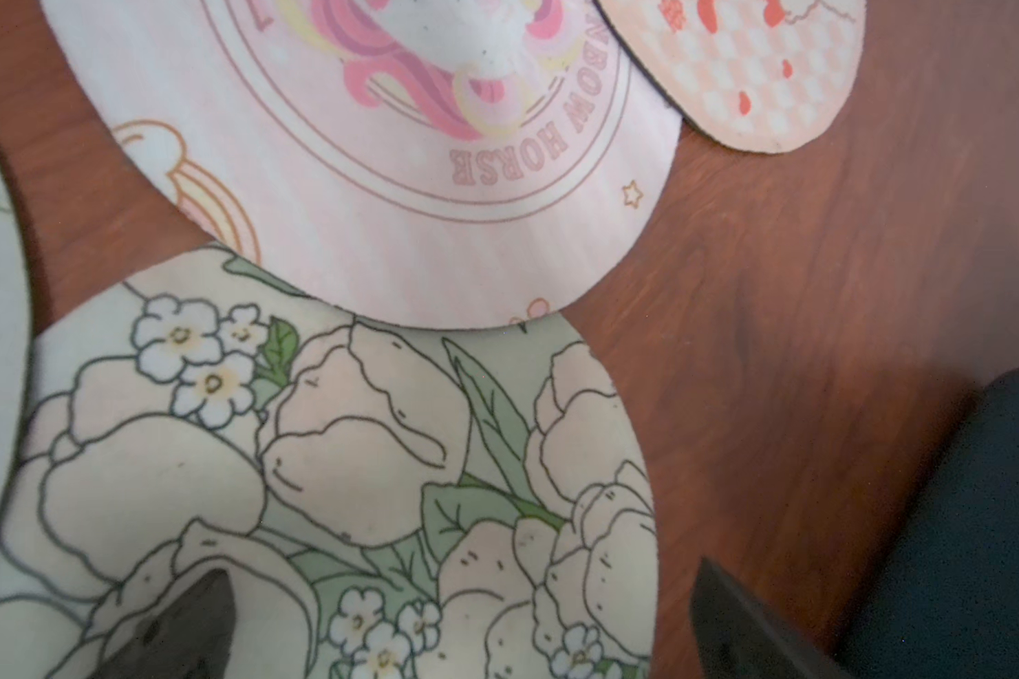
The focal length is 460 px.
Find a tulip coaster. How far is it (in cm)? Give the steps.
Location: (405, 479)
Edges: (13, 482), (647, 482)
Size in pixels = 647 − 13 = 634 px
True size ≈ 14.8 cm
Distance from the camera = focal length × true size ÷ size in pixels = 460 × 14.8 ÷ 634 = 10.7 cm
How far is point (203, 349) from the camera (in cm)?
9.4
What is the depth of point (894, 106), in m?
0.22
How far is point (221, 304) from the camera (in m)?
0.10
